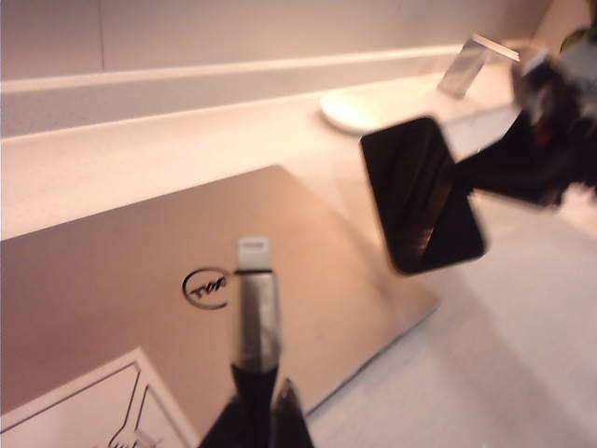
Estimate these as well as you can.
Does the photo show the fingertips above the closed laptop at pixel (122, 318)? No.
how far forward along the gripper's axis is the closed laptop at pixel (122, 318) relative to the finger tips 15.0 centimeters.
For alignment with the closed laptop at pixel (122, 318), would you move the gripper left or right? Left.
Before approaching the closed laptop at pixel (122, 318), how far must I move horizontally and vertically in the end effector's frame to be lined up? Left by 11.4 centimeters, down by 11.1 centimeters.
